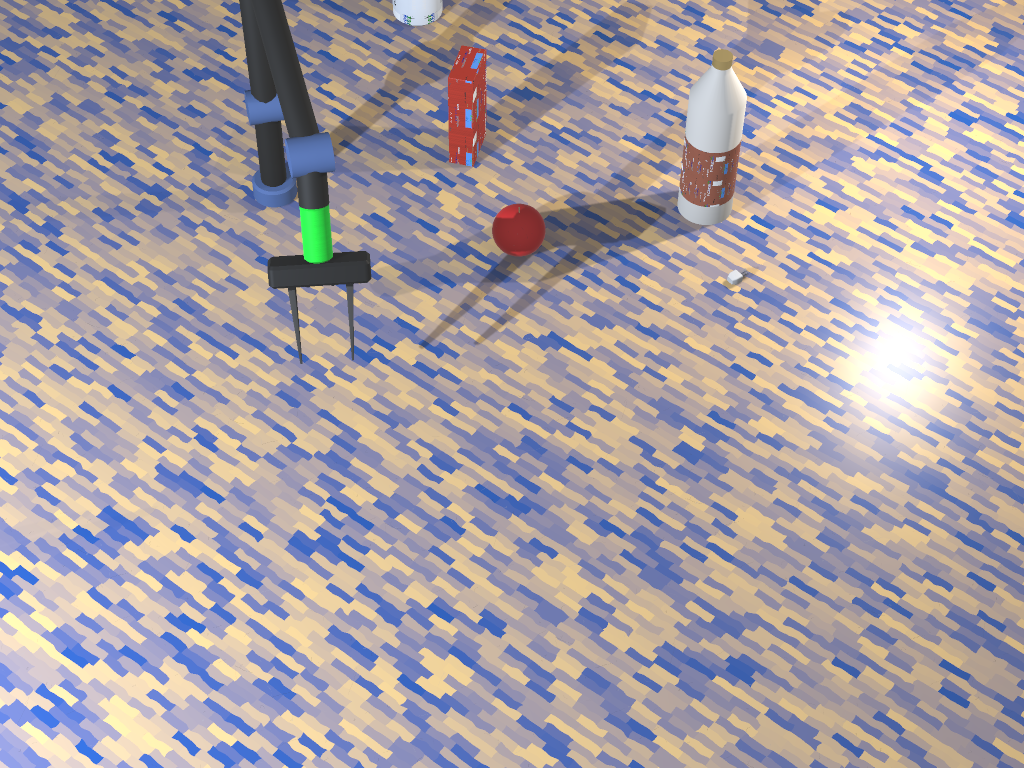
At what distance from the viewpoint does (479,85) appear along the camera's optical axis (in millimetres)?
3122

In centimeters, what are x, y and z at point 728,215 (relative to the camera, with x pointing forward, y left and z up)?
(313.5, -34.7, 27.0)

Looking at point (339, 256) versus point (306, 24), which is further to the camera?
point (306, 24)

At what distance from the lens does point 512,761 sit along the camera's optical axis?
2487mm

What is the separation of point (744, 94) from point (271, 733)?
3.932ft

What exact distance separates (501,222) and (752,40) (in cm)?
68.9

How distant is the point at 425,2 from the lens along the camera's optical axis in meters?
3.396

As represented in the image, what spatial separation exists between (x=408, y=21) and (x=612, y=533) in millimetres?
1145

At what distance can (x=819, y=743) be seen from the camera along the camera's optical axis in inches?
98.84

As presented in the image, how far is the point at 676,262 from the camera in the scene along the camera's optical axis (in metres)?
3.069

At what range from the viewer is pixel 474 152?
3191mm

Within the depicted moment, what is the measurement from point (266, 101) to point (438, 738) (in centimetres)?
104.6

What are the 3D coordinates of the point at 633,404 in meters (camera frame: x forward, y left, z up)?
(2.878, -0.179, -0.030)

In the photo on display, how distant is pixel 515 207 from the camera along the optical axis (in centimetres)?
303.7

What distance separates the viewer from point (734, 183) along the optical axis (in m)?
3.091

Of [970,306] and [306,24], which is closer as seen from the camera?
[970,306]

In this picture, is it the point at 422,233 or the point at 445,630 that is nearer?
the point at 445,630
